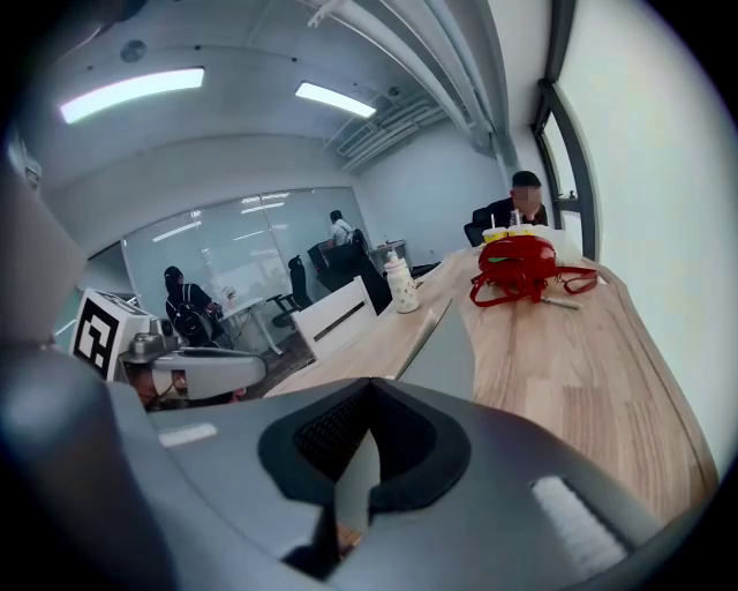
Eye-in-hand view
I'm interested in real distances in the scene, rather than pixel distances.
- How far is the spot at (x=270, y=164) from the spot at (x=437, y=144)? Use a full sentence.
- The vector from the spot at (x=270, y=164) to the spot at (x=437, y=144) has a length of 3.0 m.
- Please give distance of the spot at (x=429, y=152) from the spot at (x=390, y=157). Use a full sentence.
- Taking depth into account, the spot at (x=429, y=152) and the spot at (x=390, y=157) are 0.9 m apart.
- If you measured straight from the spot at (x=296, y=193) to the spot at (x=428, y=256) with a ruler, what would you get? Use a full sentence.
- A straight line from the spot at (x=296, y=193) to the spot at (x=428, y=256) would be 2.9 m long.
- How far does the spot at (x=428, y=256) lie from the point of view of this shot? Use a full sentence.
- From the viewpoint of this photo, the spot at (x=428, y=256) is 3.6 m away.
